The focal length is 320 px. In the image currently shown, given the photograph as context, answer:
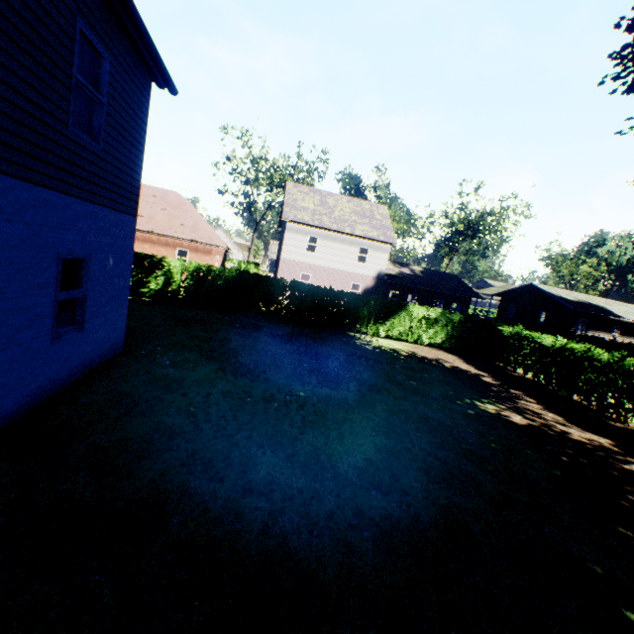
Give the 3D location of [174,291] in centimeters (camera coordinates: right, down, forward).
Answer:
(-721, -128, 1608)

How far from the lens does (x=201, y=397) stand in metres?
6.75

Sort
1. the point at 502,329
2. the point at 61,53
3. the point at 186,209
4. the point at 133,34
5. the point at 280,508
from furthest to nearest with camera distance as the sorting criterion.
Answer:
the point at 186,209, the point at 502,329, the point at 133,34, the point at 61,53, the point at 280,508

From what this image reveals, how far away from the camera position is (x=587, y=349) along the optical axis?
11844mm

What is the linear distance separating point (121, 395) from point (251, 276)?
1122 cm

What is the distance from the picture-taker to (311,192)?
32.7 metres

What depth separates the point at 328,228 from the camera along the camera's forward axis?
2916 centimetres

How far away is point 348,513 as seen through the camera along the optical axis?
430 centimetres

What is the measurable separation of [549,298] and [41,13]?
4576 centimetres

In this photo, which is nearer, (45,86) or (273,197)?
(45,86)

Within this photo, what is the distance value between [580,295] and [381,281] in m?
28.2

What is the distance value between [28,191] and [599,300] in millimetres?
53696

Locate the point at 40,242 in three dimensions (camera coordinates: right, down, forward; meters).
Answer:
(-4.12, -1.11, 4.71)

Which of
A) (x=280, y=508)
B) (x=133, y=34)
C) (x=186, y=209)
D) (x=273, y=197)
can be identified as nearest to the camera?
(x=280, y=508)

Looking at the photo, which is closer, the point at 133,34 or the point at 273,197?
the point at 133,34

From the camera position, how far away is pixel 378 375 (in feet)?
35.7

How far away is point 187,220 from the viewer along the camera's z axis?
2897 cm

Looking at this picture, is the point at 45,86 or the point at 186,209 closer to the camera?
the point at 45,86

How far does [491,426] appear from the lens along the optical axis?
8.40 meters

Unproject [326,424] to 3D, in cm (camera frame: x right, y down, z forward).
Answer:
(20, 227, 668)

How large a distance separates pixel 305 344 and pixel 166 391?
7.10 metres

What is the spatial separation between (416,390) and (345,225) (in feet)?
75.5

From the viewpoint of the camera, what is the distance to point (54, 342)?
547 centimetres
